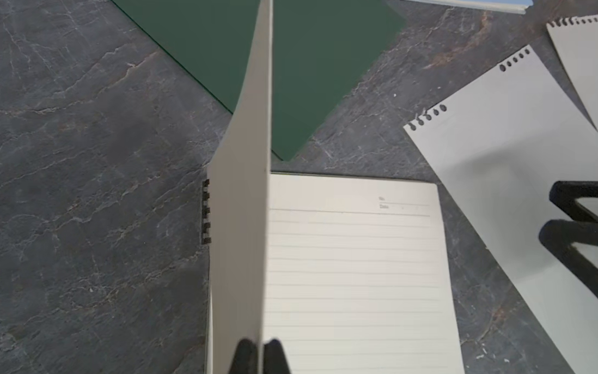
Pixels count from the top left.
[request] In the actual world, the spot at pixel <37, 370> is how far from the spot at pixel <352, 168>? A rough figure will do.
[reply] I'd say 25 cm.
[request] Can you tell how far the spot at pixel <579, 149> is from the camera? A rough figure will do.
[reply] Looks like 37 cm.
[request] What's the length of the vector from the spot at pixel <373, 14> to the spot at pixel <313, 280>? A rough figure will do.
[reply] Approximately 24 cm.
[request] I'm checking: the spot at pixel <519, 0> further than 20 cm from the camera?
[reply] yes
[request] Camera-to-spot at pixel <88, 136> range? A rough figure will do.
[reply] The camera is 25 cm from the spot at pixel <88, 136>.
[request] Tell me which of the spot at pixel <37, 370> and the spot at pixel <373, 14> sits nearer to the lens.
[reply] Going with the spot at pixel <37, 370>.
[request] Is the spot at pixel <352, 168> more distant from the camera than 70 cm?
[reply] no
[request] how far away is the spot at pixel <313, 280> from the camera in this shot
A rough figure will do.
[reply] About 27 cm.
